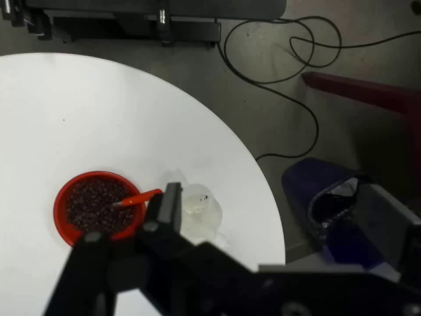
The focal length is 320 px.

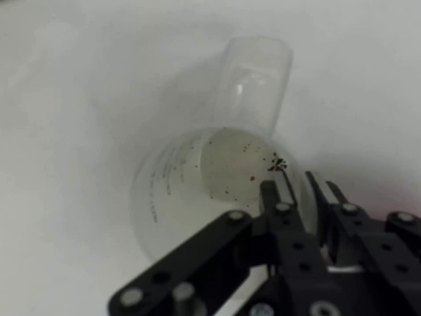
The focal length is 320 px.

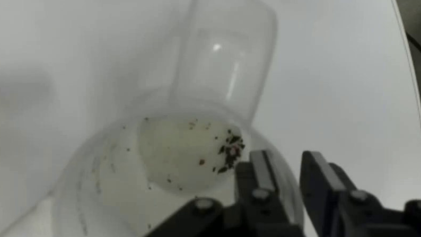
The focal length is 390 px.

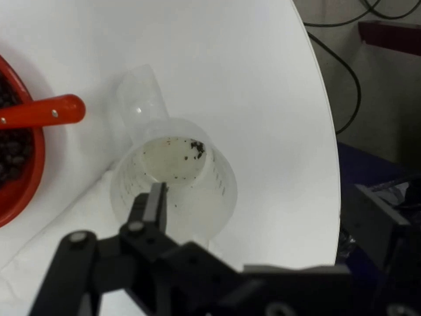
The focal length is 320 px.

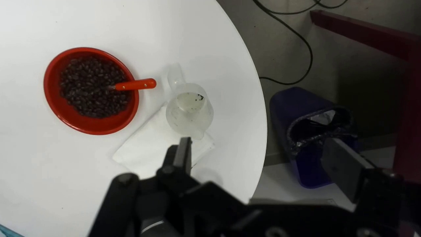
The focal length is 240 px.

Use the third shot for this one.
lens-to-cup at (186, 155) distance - 21.5 centimetres.
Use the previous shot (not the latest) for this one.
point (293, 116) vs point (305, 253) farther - Point (305, 253).
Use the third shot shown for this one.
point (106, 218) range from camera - 21.9 centimetres.
